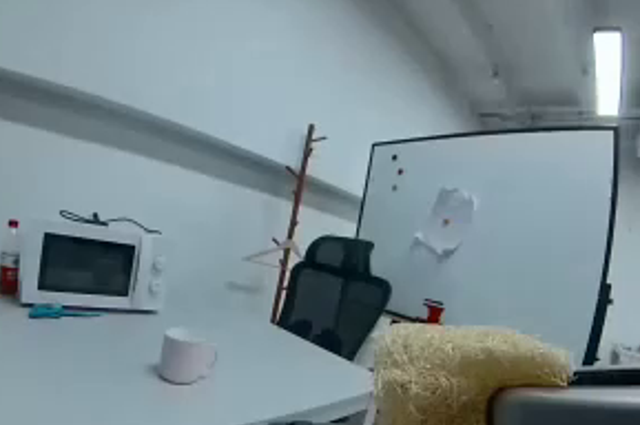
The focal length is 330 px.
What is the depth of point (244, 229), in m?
1.751
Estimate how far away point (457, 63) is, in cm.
266.4
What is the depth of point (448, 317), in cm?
130.5
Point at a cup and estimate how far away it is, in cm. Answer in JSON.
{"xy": [187, 353], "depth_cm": 59.2}
